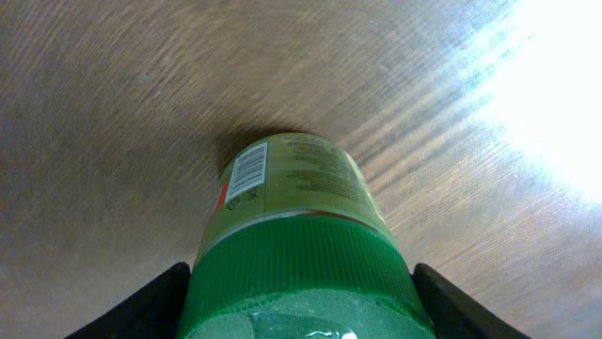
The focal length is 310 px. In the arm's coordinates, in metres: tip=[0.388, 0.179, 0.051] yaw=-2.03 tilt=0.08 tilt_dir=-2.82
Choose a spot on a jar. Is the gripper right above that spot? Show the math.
Jar: pixel (293, 184)
Going straight down, the gripper lands at: (291, 184)
Error right in the picture ≈ -0.001 m
Error up in the picture ≈ 0.027 m
Picture right, in the arm's axes = (cos(yaw), sin(yaw)) = (cos(-2.03), sin(-2.03)) = (-0.443, -0.896)
Picture up, in the arm's axes = (-sin(yaw), cos(yaw)) = (0.896, -0.443)
Move = error right · picture right + error up · picture up = -0.001 · (-0.443, -0.896) + 0.027 · (0.896, -0.443) = (0.025, -0.011) m
Goal = tip + move = (0.388, 0.179) + (0.025, -0.011) = (0.413, 0.168) m
Length of the move = √(0.025² + (-0.011)²) = 0.027 m
Lined up (within 0.02 m)? 0.027 ≥ 0.02, so no
